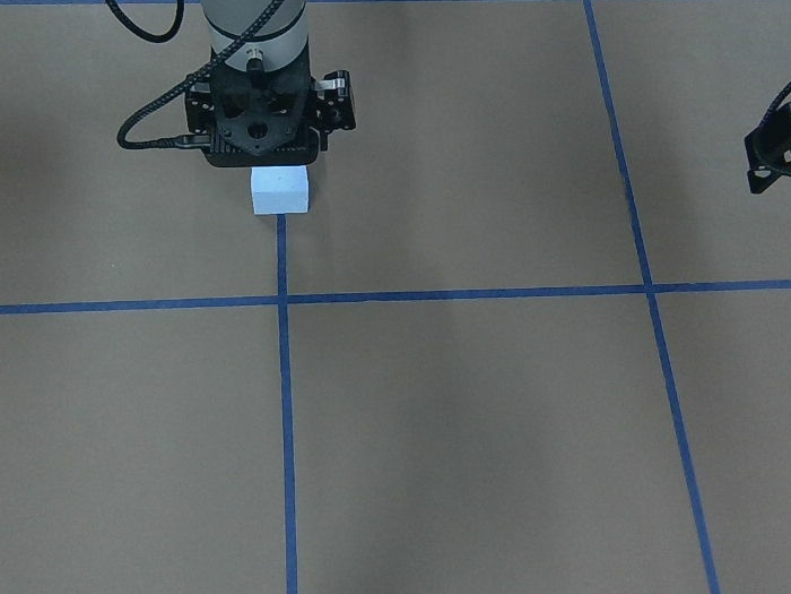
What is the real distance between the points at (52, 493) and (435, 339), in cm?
40.6
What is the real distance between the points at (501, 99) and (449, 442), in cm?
41.6
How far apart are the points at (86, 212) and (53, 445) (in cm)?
25.0
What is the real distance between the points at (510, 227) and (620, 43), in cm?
31.1
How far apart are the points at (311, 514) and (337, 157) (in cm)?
38.6
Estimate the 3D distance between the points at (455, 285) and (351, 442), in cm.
20.1
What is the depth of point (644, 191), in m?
0.91
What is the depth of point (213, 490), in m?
0.75
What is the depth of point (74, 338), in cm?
80.8
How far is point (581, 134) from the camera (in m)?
0.94
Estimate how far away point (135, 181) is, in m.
0.88
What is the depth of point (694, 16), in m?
1.02
